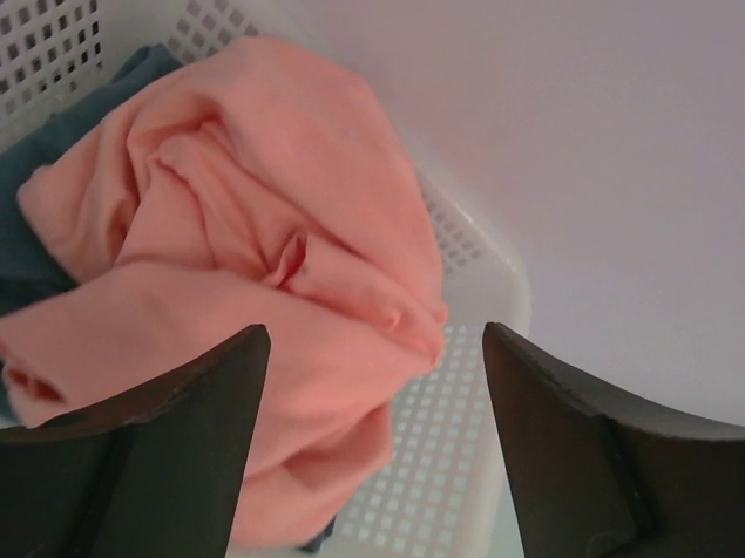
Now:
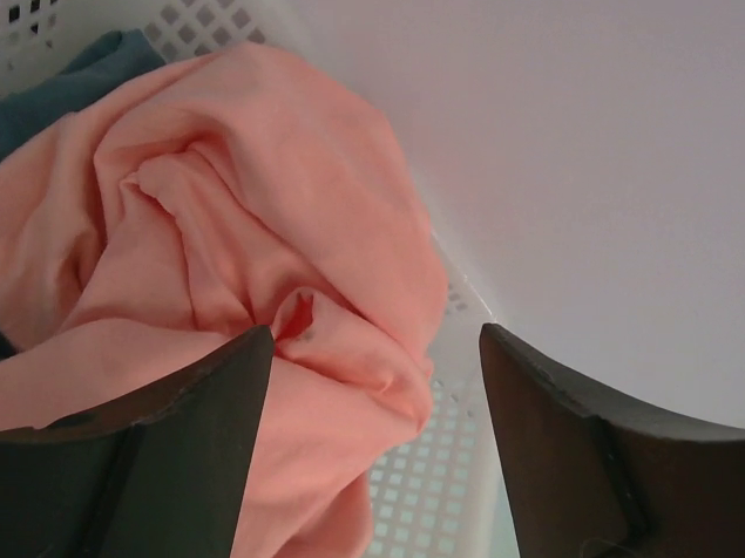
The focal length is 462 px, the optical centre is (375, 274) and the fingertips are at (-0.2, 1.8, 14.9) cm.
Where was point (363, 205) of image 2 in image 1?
[348, 158]
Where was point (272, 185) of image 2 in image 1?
[263, 146]
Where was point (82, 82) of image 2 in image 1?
[120, 89]
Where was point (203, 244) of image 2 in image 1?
[213, 201]
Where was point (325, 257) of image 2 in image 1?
[316, 205]
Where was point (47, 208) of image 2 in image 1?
[96, 184]
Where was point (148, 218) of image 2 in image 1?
[170, 184]
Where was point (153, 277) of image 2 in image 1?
[176, 230]
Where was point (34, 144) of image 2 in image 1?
[85, 138]
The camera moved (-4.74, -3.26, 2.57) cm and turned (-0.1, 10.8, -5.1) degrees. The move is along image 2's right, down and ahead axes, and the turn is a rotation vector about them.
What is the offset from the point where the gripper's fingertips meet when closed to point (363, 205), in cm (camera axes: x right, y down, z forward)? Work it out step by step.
Same point in image 1: (348, 158)
Lens distortion: small
Corrected for the turn = (348, 158) rotated by (0.1, -10.8, 5.1) degrees = (270, 148)
Parallax in x = 270 - 363 = -93 px
Pixels from centre = 270 - 375 = -105 px
Depth = (focal length * move right - pixels from centre * move ahead) / parallax = (462 * (-4.74) - (-105) * 2.57) / (-93) = (-2189.88 - (-269.85)) / (-93) = -1920.03 / (-93) = 20.6 cm
Right of the camera = (x - centre x) * depth / focal length = (363 - 375) * 20.6 / 462 = -0.5 cm
Down from the camera = (y - centre y) * depth / focal length = (205 - 274) * 20.6 / 462 = -3.1 cm
From the fingertips = (right, down, depth) - fingertips = (-0.5, -3.1, 20.6) - (-0.2, 1.8, 14.9) = (-0.3, -4.9, 5.7) cm
Between the fingers? no
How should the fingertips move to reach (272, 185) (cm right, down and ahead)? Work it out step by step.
Same point in image 1: (263, 146)
Lens distortion: small
Corrected for the turn = (263, 146) rotated by (0.1, -10.8, 5.1) degrees = (178, 123)
Parallax in x = 178 - 272 = -94 px
Pixels from centre = 178 - 375 = -197 px
Depth = (focal length * move right - pixels from centre * move ahead) / parallax = (462 * (-4.74) - (-197) * 2.57) / (-94) = (-2189.88 - (-506.29)) / (-94) = -1683.59 / (-94) = 17.9 cm
Right of the camera = (x - centre x) * depth / focal length = (272 - 375) * 17.9 / 462 = -4.0 cm
Down from the camera = (y - centre y) * depth / focal length = (185 - 274) * 17.9 / 462 = -3.4 cm
From the fingertips = (right, down, depth) - fingertips = (-4.0, -3.4, 17.9) - (-0.2, 1.8, 14.9) = (-3.8, -5.2, 3.0) cm
Between the fingers? no
